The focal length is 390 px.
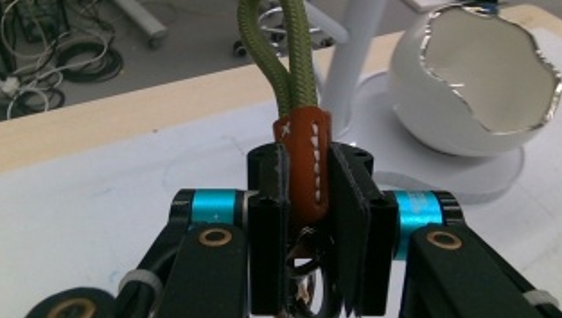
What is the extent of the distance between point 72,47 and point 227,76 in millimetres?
1263

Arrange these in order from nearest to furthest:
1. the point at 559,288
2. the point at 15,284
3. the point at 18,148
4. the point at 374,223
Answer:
the point at 374,223, the point at 15,284, the point at 559,288, the point at 18,148

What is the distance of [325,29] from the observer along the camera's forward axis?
0.208 meters

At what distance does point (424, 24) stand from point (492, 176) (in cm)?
14.5

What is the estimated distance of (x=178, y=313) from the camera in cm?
5.3

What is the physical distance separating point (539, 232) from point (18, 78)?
1.485m

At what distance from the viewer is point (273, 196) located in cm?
7.8

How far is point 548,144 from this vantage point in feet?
1.335

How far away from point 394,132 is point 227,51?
132.3cm

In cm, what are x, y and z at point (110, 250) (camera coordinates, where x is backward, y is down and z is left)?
(-25.9, 6.2, 11.5)

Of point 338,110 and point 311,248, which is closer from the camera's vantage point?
point 311,248

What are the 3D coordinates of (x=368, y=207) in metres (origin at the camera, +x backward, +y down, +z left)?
(-0.075, 0.009, -0.017)

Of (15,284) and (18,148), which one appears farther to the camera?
(18,148)

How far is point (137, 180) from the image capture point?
0.983ft

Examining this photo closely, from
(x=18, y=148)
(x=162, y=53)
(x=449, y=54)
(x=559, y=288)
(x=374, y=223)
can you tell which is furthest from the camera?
(x=162, y=53)

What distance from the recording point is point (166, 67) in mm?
1451

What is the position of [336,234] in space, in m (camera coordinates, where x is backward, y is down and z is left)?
(-0.090, 0.017, -0.013)

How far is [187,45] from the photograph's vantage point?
61.49 inches

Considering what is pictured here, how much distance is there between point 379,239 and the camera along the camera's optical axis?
76 mm

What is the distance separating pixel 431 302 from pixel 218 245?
0.037 meters

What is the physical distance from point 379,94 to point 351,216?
338 millimetres

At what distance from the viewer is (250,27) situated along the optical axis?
0.405 feet
